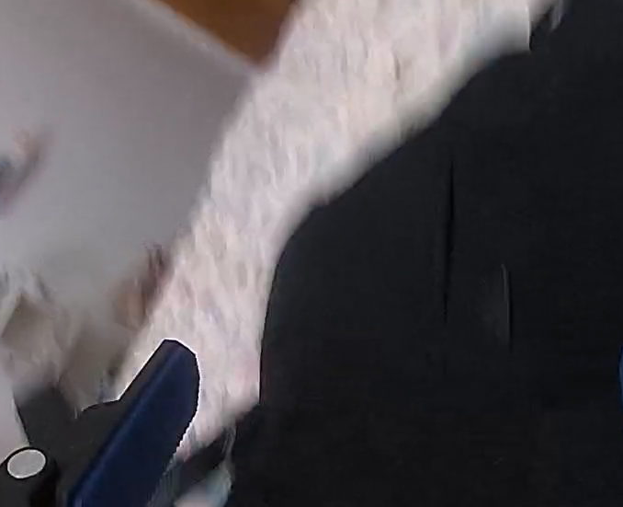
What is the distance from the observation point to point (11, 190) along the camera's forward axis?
2.491 meters

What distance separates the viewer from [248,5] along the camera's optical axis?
9.944 ft

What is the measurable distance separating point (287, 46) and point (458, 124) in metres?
1.076

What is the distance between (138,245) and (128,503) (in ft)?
9.192

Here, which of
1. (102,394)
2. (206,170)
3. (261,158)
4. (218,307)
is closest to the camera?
(218,307)

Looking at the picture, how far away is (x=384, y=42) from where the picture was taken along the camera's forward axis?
68.1 cm

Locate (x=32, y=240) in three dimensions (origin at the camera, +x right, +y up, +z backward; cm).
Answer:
(-133.9, 2.6, -247.7)

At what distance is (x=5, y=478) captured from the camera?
7.4 cm

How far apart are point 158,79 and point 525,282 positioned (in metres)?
3.358

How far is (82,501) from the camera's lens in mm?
75

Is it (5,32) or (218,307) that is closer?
(218,307)

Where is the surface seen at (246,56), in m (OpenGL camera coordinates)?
(-0.445, 1.247, -3.489)

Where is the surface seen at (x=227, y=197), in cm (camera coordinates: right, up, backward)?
(-14.5, 9.4, -96.6)

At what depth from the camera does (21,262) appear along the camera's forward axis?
2.407 metres

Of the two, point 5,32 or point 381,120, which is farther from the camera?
point 5,32

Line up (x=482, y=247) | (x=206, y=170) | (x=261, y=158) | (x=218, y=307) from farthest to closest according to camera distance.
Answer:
(x=206, y=170) > (x=261, y=158) > (x=218, y=307) > (x=482, y=247)

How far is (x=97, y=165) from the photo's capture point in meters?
2.806

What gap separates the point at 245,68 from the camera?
3576 millimetres

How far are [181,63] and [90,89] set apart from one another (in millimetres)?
671

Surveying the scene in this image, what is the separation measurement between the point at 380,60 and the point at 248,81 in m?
3.186

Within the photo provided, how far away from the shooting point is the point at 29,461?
0.079 metres

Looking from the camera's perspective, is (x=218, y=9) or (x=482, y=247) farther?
(x=218, y=9)

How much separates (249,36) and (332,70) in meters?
2.699
